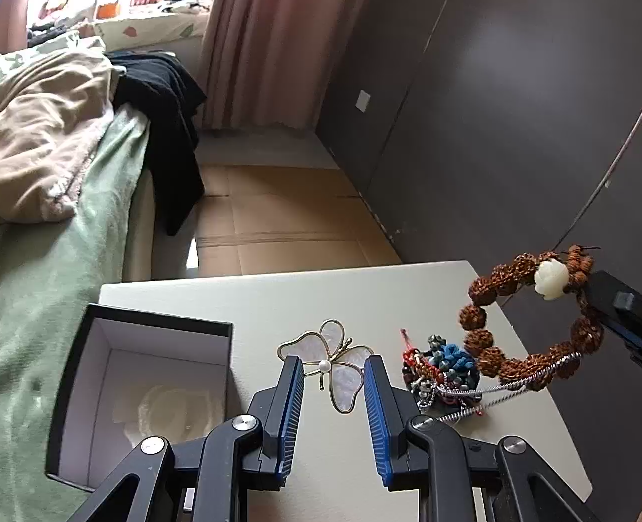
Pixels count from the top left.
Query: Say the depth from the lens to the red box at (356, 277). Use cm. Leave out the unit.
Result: Can't see any red box
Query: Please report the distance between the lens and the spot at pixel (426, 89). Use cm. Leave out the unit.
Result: 86.4
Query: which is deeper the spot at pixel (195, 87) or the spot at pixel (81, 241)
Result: spot at pixel (195, 87)
